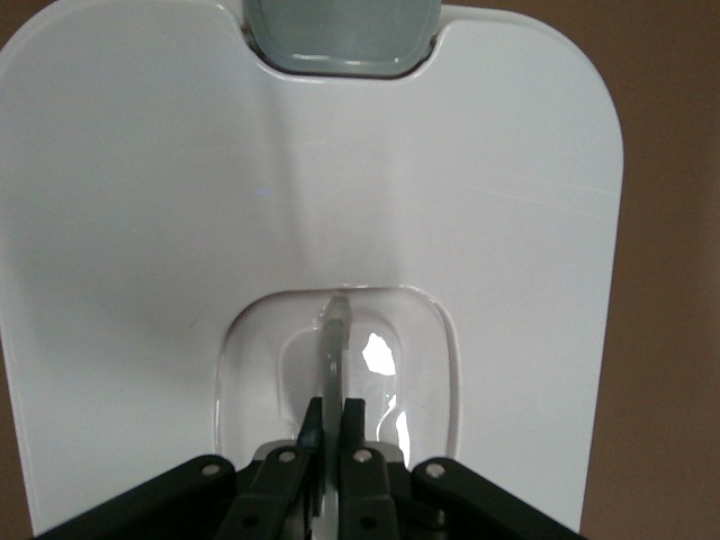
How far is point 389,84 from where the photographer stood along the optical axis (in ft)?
0.712

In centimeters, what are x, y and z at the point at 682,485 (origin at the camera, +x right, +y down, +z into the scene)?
(29.0, 19.2, 39.4)

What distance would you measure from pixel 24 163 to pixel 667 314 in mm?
442

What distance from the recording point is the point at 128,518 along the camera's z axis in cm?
9.3

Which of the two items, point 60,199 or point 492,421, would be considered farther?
point 492,421

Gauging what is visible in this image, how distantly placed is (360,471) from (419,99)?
18.2cm

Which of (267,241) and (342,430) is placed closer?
(342,430)

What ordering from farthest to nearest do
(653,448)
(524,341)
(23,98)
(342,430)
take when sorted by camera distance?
(653,448), (524,341), (23,98), (342,430)

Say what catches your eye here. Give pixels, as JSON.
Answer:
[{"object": "recessed clear handle", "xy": [335, 339]}]

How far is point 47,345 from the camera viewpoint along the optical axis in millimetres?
211

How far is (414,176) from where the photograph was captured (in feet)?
0.763

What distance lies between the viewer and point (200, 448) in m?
0.232

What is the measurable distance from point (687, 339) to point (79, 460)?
1.463ft

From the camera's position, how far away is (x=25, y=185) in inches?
7.79

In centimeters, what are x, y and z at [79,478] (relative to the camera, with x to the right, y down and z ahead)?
(-14.8, 10.6, 22.4)

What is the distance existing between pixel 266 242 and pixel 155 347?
0.078 meters

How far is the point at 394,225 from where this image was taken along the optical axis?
236 mm

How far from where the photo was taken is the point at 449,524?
4.17 inches
